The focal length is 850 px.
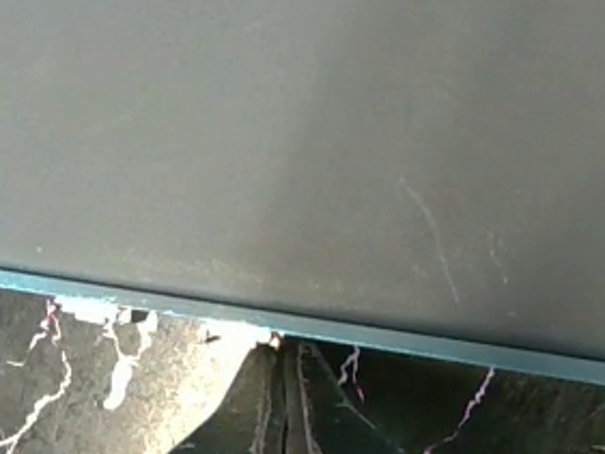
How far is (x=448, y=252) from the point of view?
10.2 centimetres

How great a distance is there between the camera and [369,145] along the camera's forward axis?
10.5 centimetres

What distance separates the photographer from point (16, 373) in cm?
17.2

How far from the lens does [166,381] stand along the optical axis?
6.35 inches

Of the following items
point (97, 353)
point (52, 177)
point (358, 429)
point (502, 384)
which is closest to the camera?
point (358, 429)

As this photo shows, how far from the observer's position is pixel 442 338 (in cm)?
10.3

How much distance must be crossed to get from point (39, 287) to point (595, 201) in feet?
0.249

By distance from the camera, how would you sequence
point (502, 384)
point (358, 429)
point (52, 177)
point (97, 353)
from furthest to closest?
point (97, 353) → point (502, 384) → point (52, 177) → point (358, 429)

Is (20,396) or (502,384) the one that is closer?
(502,384)

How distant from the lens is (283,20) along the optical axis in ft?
0.358

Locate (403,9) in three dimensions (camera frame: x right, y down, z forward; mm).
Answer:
(12, -27, 104)

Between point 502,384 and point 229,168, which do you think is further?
point 502,384

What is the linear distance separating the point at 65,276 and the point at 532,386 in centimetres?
7.8

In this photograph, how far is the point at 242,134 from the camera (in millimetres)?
111

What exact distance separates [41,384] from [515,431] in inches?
3.67

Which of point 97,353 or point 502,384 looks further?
point 97,353

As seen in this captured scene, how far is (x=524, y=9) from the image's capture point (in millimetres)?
100

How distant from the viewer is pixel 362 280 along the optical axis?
0.106m

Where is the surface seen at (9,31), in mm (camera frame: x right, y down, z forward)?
(-42, -28, 122)

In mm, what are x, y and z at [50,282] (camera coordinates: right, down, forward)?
(-36, 8, 120)

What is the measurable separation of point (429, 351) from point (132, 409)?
0.080 m

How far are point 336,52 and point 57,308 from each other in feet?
0.298
